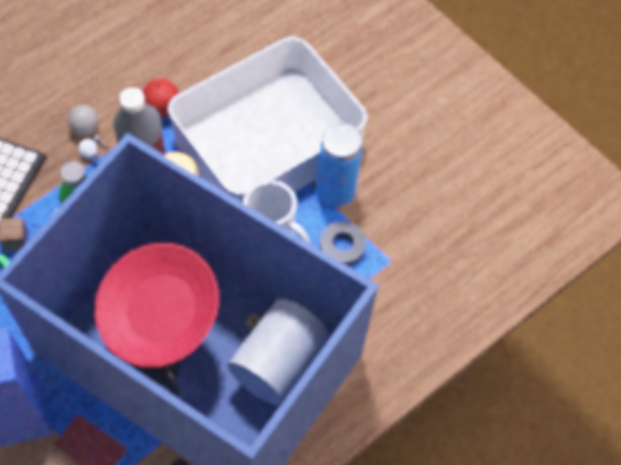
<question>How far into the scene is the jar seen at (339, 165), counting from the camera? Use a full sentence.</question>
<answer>The camera is separated from the jar seen at (339, 165) by 1.34 metres.</answer>
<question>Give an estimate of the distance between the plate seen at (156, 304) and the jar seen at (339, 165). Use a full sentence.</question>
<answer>distance from the plate seen at (156, 304) to the jar seen at (339, 165) is roughly 0.32 metres</answer>
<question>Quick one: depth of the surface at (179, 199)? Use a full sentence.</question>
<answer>The distance between the lens and the surface at (179, 199) is 1.27 metres.</answer>
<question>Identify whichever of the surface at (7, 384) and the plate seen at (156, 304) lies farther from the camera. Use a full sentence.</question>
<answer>Between the surface at (7, 384) and the plate seen at (156, 304), the one lying at greater depth is the plate seen at (156, 304).</answer>
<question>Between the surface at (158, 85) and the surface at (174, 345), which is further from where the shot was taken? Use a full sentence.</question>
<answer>Of the two, the surface at (174, 345) and the surface at (158, 85), the farther is the surface at (158, 85).</answer>
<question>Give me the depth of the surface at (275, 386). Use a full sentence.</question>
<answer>The surface at (275, 386) appears at a camera distance of 1.20 metres.</answer>
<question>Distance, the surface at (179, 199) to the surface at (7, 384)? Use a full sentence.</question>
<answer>The distance of the surface at (179, 199) from the surface at (7, 384) is about 0.34 metres.</answer>
